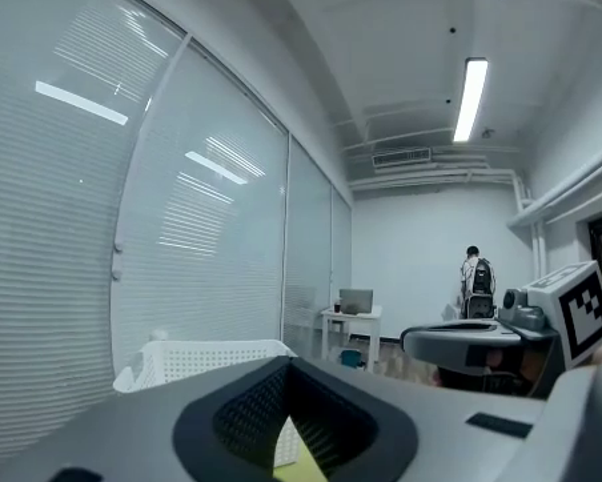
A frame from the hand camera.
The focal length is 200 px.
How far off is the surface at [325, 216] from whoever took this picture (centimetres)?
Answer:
It's about 248.2 cm away.
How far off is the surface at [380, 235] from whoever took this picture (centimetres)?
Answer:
It's about 366.3 cm away.
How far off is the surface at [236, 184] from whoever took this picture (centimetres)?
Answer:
It's about 113.8 cm away.
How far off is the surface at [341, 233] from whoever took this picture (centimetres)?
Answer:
It's about 310.4 cm away.
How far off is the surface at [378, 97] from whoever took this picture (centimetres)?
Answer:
It's about 242.7 cm away.
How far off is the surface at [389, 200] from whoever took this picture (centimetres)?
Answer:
It's about 372.5 cm away.
